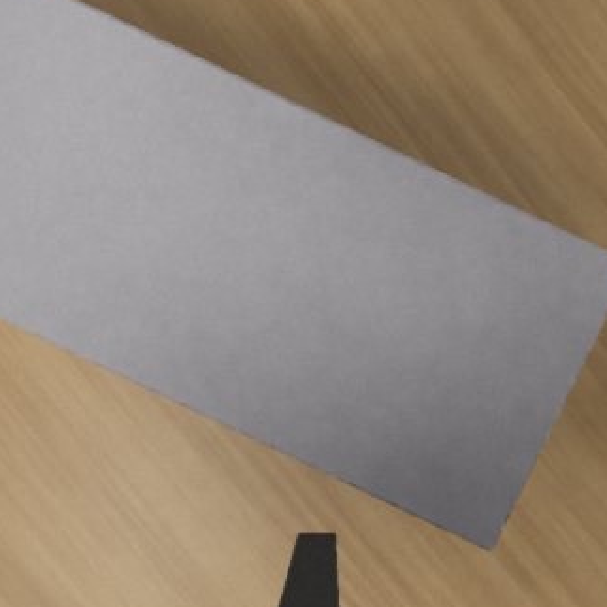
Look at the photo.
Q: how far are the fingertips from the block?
Estimated at 4.6 centimetres.
